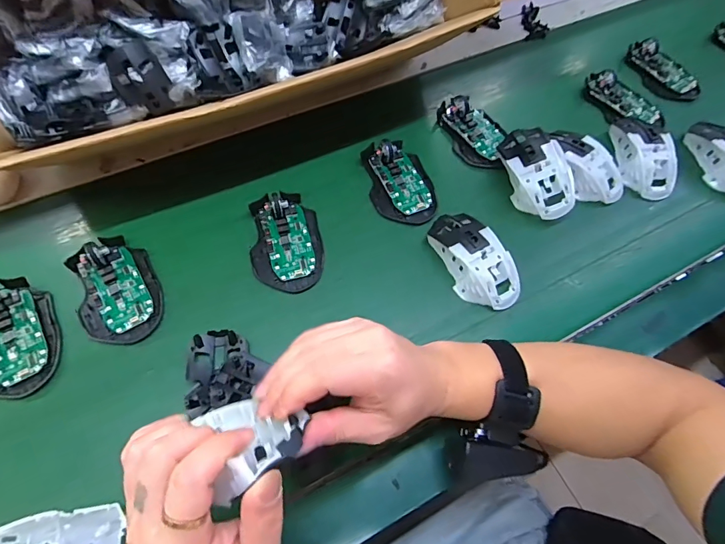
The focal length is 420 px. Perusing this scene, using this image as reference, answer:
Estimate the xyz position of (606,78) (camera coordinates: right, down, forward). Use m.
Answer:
(0.326, -0.259, 0.562)

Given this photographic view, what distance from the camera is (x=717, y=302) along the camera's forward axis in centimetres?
43.8

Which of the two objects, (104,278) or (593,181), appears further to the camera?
(593,181)

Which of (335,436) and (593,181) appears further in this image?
(593,181)

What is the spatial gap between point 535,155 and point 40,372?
53.1 cm

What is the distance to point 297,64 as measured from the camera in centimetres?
47.5

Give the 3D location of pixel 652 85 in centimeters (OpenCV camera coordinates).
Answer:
(41.1, -26.4, 59.6)

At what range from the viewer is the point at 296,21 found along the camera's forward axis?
1.551 feet

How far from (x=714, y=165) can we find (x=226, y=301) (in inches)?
23.11

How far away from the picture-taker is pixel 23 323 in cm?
39.0

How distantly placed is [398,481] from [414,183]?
312 millimetres

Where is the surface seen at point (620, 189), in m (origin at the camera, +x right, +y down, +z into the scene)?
(0.300, -0.097, 0.491)

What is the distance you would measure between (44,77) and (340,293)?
0.346 meters

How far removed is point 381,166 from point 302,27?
0.179 meters

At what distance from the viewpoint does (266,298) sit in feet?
1.387

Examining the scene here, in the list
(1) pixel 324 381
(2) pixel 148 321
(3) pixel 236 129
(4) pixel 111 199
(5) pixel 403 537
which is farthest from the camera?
(4) pixel 111 199

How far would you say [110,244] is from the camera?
1.418ft

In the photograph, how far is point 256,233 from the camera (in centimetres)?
45.5

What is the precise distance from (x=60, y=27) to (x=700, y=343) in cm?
149.3

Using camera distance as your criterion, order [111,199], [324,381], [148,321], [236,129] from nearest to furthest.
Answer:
[324,381]
[148,321]
[236,129]
[111,199]

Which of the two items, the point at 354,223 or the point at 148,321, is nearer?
the point at 148,321

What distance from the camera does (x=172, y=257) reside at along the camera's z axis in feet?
1.433

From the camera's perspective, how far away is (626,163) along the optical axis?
0.500 metres
